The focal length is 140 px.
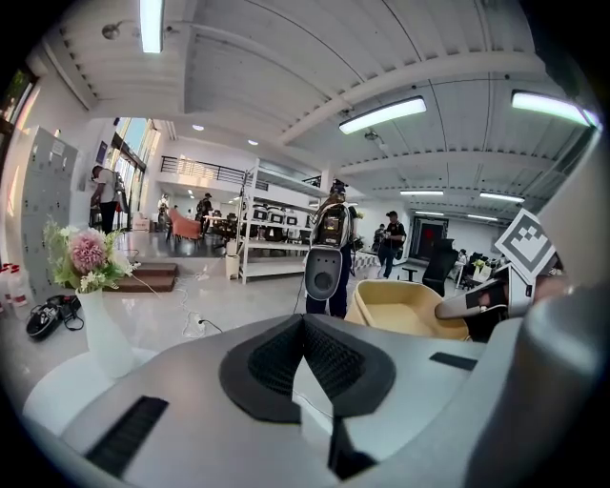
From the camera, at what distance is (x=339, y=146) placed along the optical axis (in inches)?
101.15

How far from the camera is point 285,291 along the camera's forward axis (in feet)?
6.982

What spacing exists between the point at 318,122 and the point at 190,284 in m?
3.071

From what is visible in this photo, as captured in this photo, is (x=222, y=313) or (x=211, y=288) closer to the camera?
(x=222, y=313)

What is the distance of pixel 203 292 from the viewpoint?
5.350ft

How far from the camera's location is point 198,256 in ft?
7.298

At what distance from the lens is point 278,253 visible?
3597mm

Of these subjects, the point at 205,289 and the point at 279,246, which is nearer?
the point at 205,289

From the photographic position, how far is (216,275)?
2.226 metres

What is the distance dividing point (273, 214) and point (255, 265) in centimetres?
94.5

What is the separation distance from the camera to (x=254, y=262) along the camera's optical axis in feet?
8.565

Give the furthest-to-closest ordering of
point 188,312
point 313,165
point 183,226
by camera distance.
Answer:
point 313,165 > point 183,226 > point 188,312

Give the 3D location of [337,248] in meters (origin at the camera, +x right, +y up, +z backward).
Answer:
(0.323, -0.022, -1.216)

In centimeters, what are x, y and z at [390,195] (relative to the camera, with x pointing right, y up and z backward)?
(302.0, 168.6, -421.8)

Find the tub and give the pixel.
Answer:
(405,310)

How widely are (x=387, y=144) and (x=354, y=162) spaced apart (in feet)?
3.456

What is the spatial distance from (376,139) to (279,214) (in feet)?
6.612

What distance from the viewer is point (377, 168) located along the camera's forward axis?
109.73 inches
